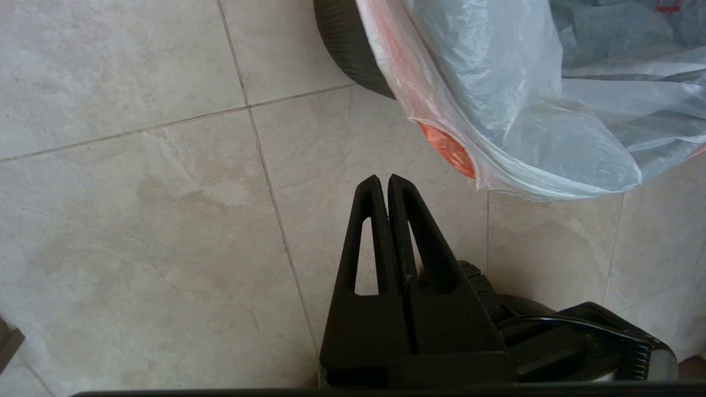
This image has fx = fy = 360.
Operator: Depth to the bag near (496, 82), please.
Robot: Around 14.2 centimetres.
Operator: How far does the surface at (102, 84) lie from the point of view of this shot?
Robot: Around 32.8 centimetres.
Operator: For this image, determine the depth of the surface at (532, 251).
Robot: Around 62.3 centimetres.
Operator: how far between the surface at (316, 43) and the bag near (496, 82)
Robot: Around 28.0 centimetres.
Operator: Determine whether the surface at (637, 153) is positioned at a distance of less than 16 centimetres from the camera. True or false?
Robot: False.
